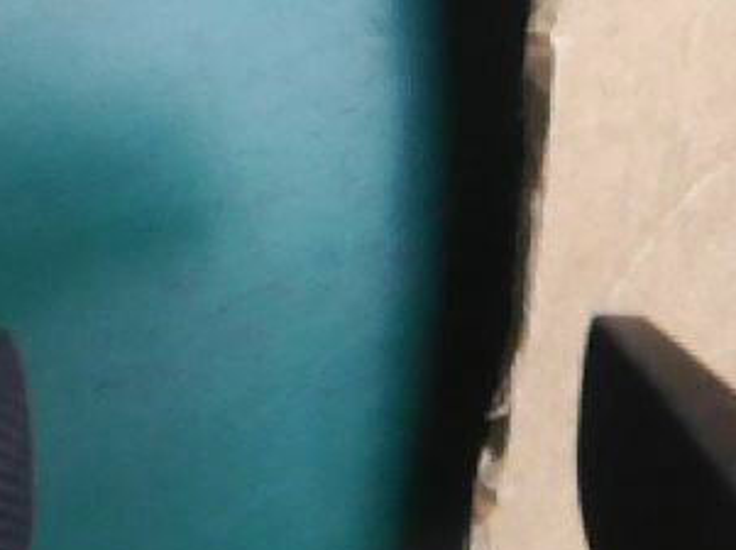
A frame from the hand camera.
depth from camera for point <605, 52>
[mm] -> Around 182 mm
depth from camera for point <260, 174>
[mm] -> Around 158 mm
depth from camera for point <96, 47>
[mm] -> Around 141 mm
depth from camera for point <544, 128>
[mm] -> Around 170 mm
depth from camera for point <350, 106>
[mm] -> Around 162 mm
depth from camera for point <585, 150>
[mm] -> Around 184 mm
